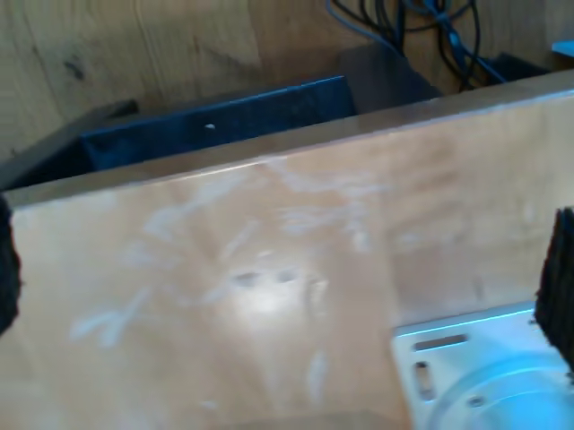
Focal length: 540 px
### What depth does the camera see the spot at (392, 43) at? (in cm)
94.5

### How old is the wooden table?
can't tell from the photo

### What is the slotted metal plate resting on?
the wooden tabletop

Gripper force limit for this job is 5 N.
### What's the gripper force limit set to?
5 N

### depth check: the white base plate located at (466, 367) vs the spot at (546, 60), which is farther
spot at (546, 60)

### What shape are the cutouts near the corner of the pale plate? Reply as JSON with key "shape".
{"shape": "elongated slot"}

